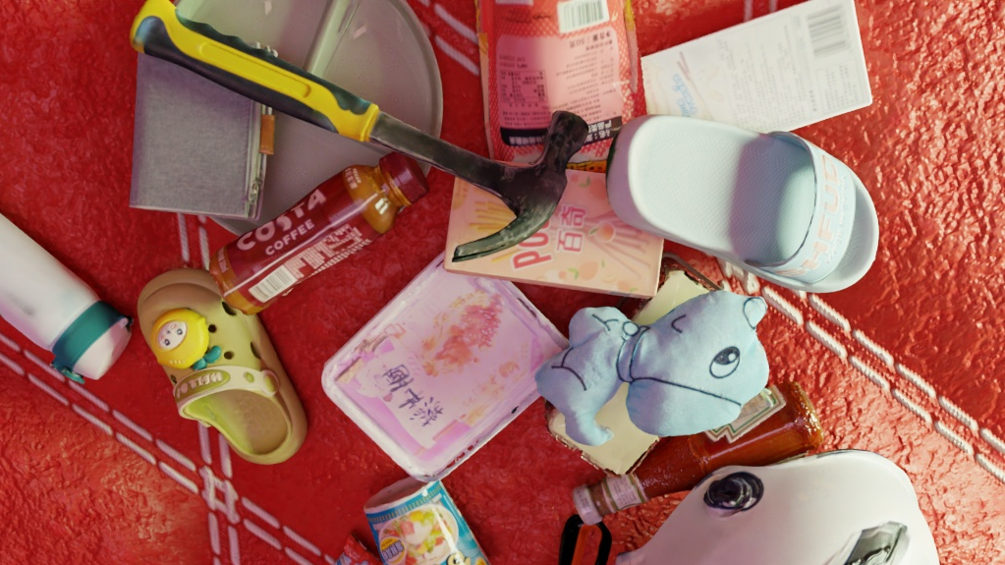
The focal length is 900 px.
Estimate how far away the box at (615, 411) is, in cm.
71.4
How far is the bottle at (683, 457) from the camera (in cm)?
74.5
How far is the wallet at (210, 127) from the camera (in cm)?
67.9
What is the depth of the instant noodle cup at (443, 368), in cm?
73.6
